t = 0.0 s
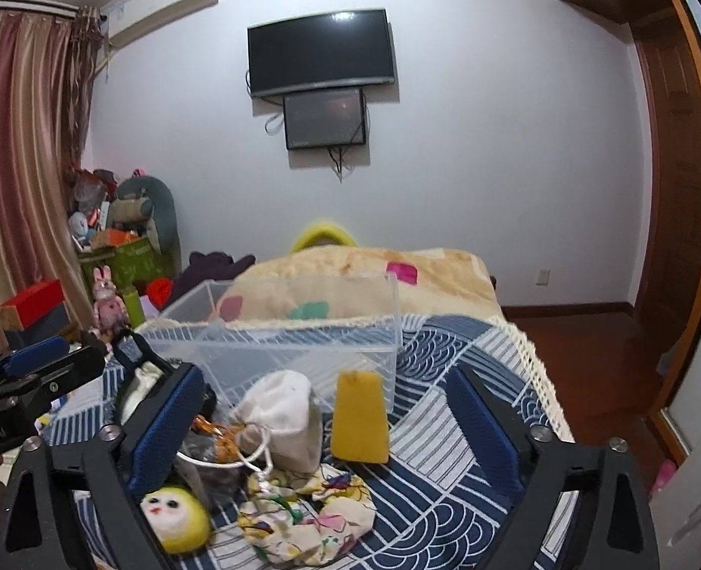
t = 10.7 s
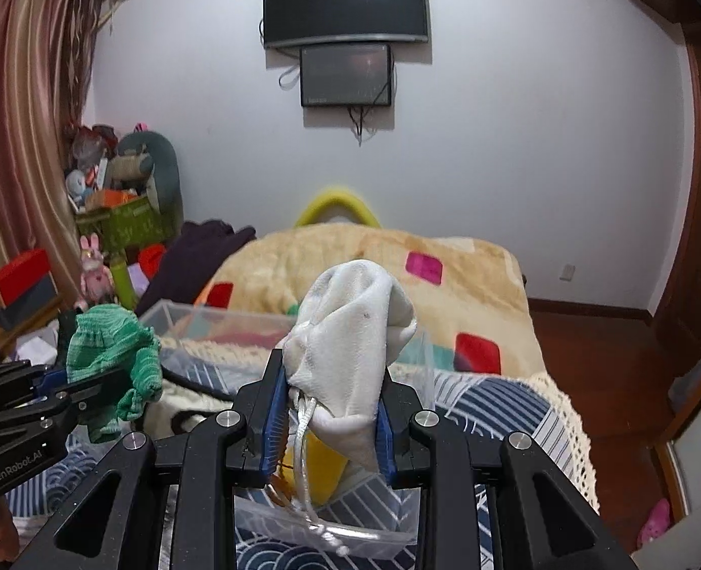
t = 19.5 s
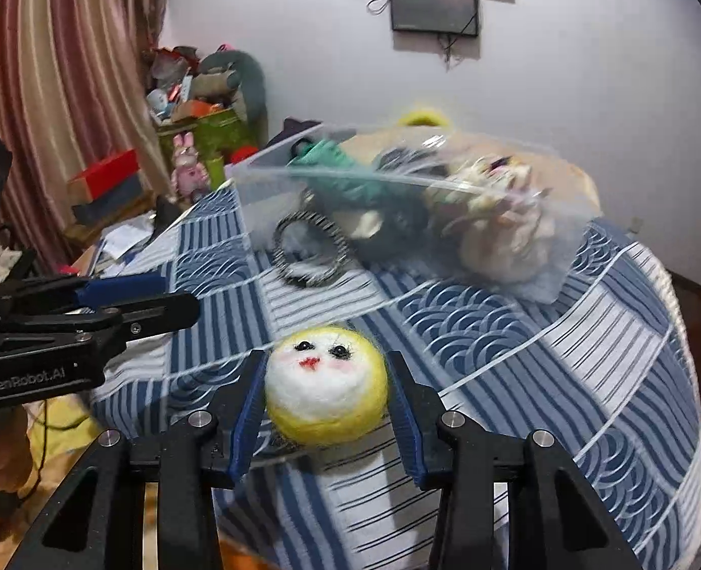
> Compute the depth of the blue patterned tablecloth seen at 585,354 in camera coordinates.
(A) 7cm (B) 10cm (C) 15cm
(C) 15cm
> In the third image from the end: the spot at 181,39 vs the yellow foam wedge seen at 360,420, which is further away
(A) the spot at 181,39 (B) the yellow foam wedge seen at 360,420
(A) the spot at 181,39
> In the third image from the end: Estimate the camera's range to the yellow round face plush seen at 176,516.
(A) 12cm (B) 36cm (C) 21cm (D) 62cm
(A) 12cm
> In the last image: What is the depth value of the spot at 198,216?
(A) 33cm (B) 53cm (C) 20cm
(A) 33cm
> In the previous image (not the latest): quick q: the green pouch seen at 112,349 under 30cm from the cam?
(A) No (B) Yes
(B) Yes
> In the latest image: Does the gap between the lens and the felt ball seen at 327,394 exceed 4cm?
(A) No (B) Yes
(B) Yes
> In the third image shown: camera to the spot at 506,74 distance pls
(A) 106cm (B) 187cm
(A) 106cm
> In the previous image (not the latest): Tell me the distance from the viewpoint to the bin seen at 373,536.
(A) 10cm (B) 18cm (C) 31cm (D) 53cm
(A) 10cm
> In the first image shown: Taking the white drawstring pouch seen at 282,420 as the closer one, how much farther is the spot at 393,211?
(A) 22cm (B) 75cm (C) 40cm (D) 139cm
(D) 139cm
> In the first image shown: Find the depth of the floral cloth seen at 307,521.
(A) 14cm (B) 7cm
(A) 14cm
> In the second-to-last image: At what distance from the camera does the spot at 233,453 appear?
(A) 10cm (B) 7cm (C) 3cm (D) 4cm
(B) 7cm
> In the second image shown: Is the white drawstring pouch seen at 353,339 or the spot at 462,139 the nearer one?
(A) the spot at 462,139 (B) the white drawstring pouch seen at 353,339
(B) the white drawstring pouch seen at 353,339
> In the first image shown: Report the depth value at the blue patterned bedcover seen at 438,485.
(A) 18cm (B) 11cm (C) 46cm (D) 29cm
(A) 18cm
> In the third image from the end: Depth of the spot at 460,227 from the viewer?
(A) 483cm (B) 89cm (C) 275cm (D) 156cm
(D) 156cm
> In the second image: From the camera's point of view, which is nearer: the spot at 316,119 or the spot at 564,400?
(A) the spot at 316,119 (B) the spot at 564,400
(B) the spot at 564,400
